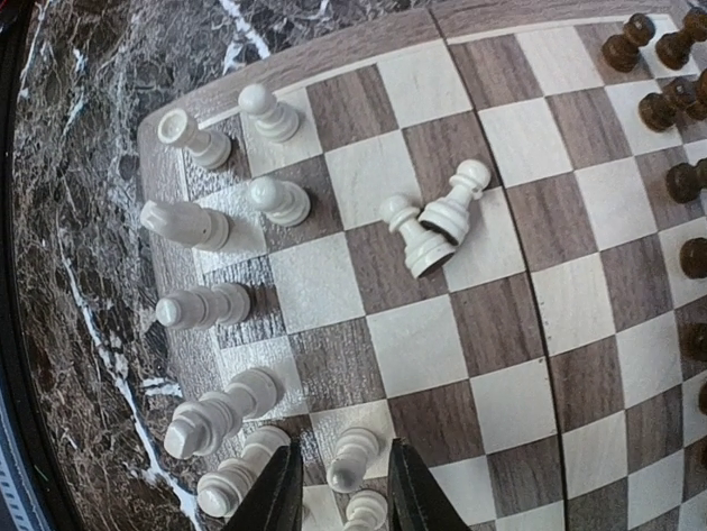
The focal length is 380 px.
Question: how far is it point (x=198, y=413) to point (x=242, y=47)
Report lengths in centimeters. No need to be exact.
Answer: About 18 cm.

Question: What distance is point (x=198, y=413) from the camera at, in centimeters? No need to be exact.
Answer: About 9 cm.

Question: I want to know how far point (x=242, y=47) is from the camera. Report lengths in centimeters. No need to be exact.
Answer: About 18 cm.

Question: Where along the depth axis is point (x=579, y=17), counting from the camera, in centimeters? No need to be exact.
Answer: About 12 cm.

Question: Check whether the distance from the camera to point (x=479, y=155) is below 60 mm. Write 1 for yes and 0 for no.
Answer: 0

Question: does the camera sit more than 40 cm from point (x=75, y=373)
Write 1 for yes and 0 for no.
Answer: 0

